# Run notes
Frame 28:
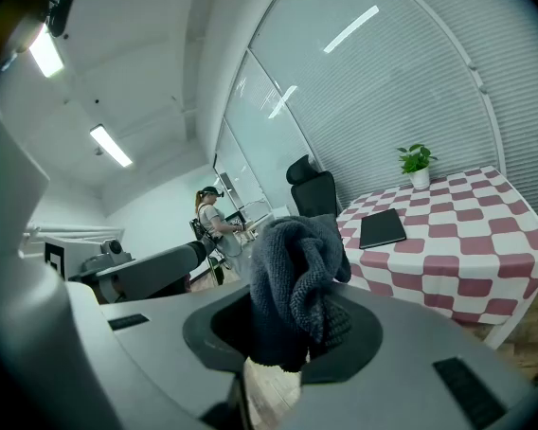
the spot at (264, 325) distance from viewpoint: 8 cm
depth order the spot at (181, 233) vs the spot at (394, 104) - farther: the spot at (181, 233)
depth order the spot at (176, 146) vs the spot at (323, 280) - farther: the spot at (176, 146)
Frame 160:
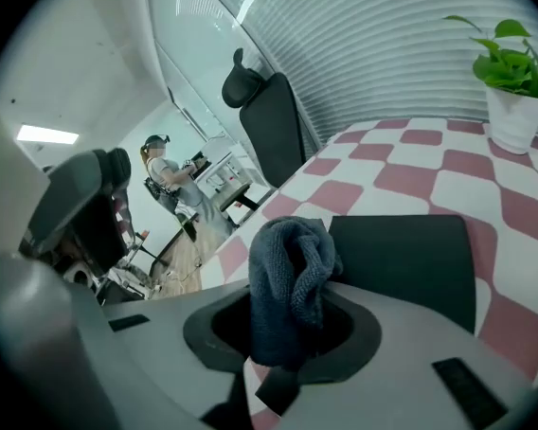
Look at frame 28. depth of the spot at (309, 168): 97 cm
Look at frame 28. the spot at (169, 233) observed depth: 316 cm
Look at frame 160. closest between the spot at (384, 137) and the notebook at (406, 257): the notebook at (406, 257)
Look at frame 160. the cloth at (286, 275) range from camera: 8 cm
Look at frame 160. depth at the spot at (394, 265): 10 cm
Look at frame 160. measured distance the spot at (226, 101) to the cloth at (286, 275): 82 cm
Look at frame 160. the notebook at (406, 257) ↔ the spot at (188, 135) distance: 368 cm
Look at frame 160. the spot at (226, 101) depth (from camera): 59 cm
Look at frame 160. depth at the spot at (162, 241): 316 cm
